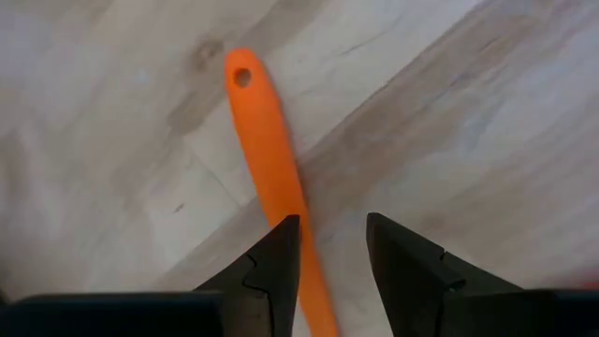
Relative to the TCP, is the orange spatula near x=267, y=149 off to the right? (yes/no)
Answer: no
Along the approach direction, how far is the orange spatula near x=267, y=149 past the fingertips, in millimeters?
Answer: Approx. 11 mm.
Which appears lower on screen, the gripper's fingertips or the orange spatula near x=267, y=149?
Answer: The gripper's fingertips.
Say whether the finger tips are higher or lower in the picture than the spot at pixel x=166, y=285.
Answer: Higher.
